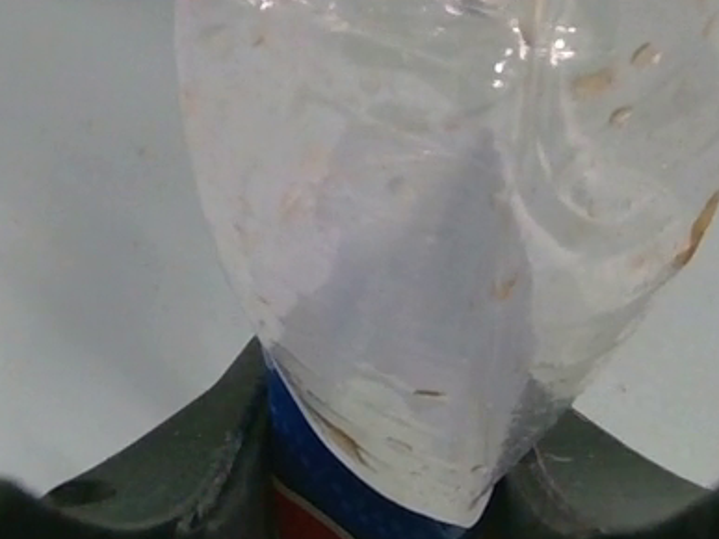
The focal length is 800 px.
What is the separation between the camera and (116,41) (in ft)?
1.641

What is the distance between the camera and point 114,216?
17.73 inches

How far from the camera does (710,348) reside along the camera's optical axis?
0.963ft

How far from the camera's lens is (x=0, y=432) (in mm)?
434

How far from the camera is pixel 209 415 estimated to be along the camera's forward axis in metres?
0.100

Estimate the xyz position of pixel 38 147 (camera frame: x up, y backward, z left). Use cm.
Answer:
(7.6, -50.0, 19.8)

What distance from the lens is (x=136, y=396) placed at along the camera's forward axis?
403mm

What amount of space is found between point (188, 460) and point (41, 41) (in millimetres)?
516

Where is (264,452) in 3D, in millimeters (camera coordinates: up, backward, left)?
(-21, -94, 11)

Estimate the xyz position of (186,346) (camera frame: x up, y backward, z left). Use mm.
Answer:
(-38, -399, 84)

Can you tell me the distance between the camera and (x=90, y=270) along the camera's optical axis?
0.444 meters

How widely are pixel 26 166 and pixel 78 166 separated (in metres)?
0.045

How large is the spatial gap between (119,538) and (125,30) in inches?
19.71

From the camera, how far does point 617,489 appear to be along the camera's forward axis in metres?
0.073

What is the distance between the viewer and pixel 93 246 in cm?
45.0
